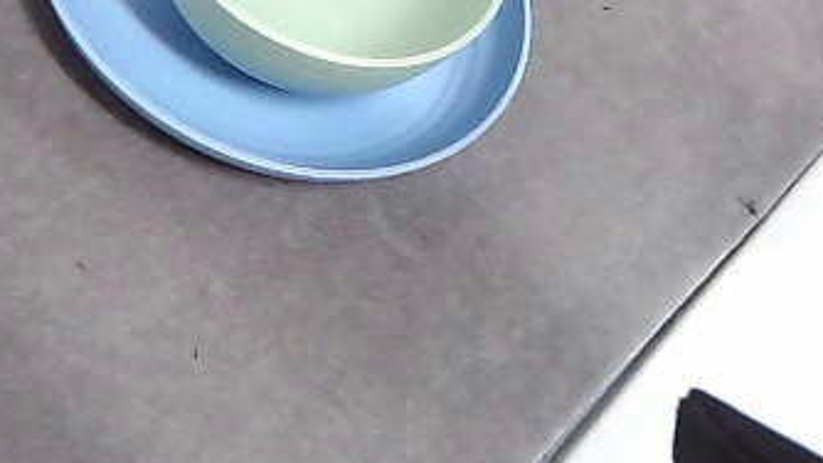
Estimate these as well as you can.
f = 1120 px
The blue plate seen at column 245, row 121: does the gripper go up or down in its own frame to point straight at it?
down
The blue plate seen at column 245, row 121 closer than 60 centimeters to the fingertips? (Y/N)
Y
